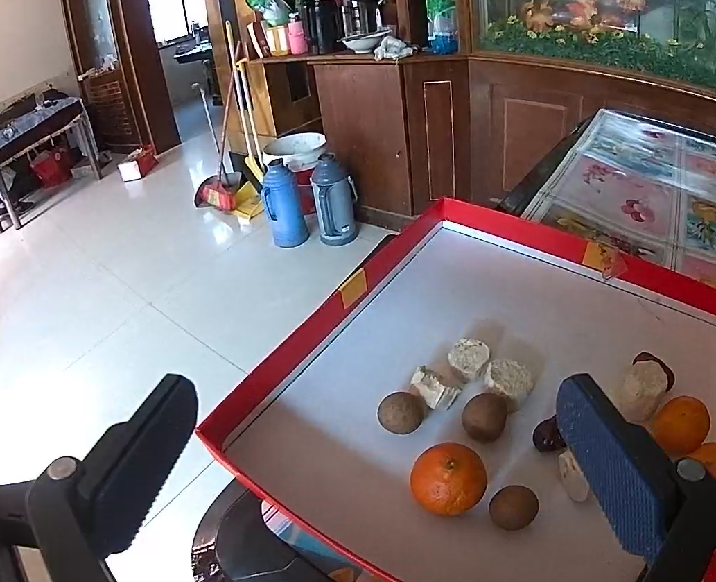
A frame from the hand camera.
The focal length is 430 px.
Distance of the red-rimmed tray at pixel [311, 328] from the lens?
(a) 525 millimeters (b) 249 millimeters (c) 118 millimeters
(b)
I need the actual distance from the spot at pixel [276, 238] to the red-rimmed tray at pixel [311, 328], not the on-screen one.
(a) 3339 millimeters (b) 1574 millimeters (c) 7082 millimeters
(b)
How far does the camera sit from the spot at pixel [350, 395]?
(a) 503 millimeters (b) 110 millimeters (c) 235 millimeters
(c)
Give me the range from the camera to the spot at pixel [408, 431].
(a) 384 millimeters (b) 206 millimeters (c) 716 millimeters (d) 1334 millimeters
(b)
does the spot at pixel [522, 12] sit closer to the lens than the spot at pixel [276, 238] does
(a) Yes (b) No
(a)
Along the viewing direction, how far away is the spot at pixel [568, 227]?
(a) 348 millimeters (b) 728 millimeters (c) 1521 millimeters
(a)
Tell me the distance between the camera and the spot at pixel [608, 97].
(a) 2168 millimeters (b) 1519 millimeters (c) 746 millimeters (d) 1065 millimeters
(d)
